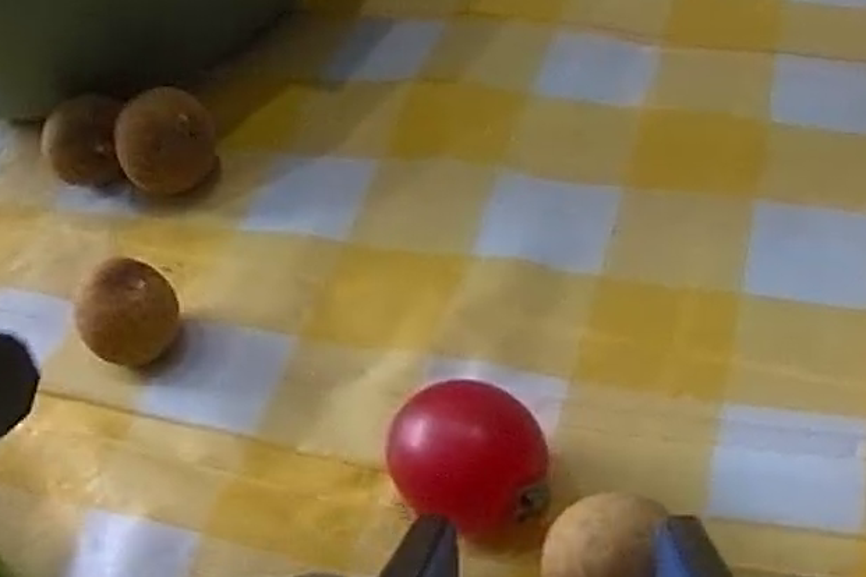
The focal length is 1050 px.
which way would the paler tan round fruit at (123, 312) have to go, left or right, to be in the middle of the frame horizontally?
Answer: right
Answer up or down. In the frame, which way is the paler tan round fruit at (123, 312) from the red tomato at (472, 457)?
Answer: up
Keeping the red tomato at (472, 457) where it is, which way must the paler tan round fruit at (123, 312) be moved to reach it, right or left?
Answer: right
